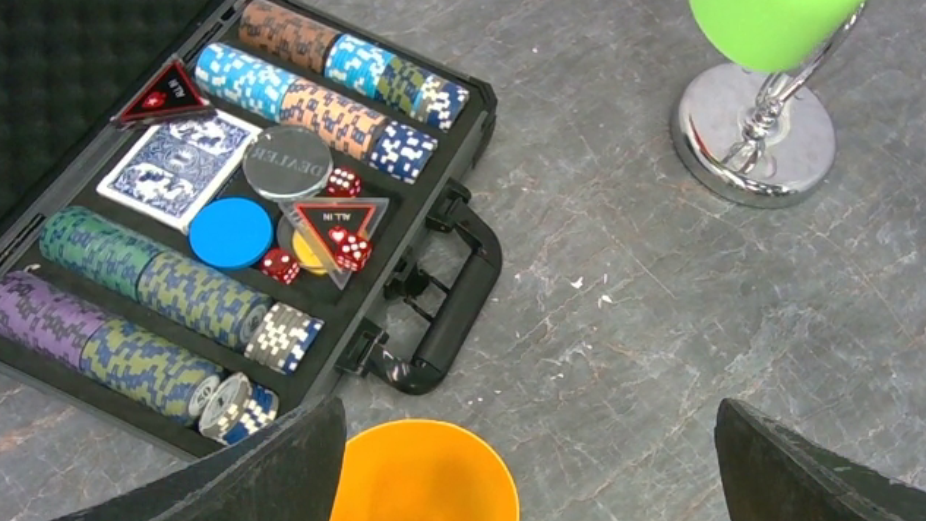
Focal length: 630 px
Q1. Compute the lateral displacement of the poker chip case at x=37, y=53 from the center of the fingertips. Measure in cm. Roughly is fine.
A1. Roughly 31 centimetres left for the poker chip case at x=37, y=53.

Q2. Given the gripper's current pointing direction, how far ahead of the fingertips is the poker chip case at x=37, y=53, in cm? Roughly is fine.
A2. 30 centimetres along the approach axis.

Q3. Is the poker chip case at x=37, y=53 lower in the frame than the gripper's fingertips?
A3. No.

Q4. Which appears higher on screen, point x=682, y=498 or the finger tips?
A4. In the image, the finger tips appear higher than point x=682, y=498.

